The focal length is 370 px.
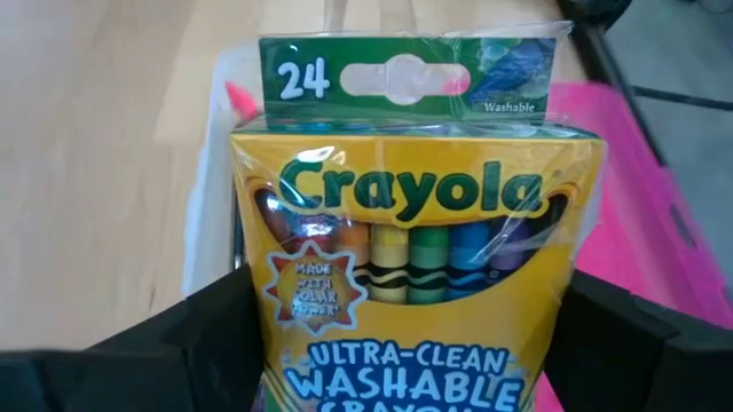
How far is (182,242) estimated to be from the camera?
0.19 metres

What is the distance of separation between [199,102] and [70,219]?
0.10m

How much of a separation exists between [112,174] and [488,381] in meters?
0.21

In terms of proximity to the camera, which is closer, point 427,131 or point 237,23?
point 427,131

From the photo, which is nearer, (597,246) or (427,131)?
(427,131)

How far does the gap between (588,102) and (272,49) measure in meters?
0.29

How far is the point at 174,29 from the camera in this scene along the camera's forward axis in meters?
0.25

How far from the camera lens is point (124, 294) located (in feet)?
0.57

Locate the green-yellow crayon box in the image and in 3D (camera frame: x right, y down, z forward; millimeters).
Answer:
[414,229], at (9, 4, 70)

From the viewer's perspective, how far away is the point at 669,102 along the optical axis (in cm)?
126.3

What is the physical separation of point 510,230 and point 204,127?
0.20 m

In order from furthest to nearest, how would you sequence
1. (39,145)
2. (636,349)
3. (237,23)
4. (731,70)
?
(731,70), (237,23), (39,145), (636,349)

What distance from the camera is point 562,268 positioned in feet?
0.24

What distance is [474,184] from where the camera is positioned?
2.68 inches

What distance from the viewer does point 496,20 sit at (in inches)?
13.72

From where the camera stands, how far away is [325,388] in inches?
3.13

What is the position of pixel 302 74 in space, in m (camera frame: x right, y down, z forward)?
(-0.014, -0.029, 0.081)

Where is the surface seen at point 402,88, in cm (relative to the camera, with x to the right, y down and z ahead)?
(0.8, -2.6, 8.1)
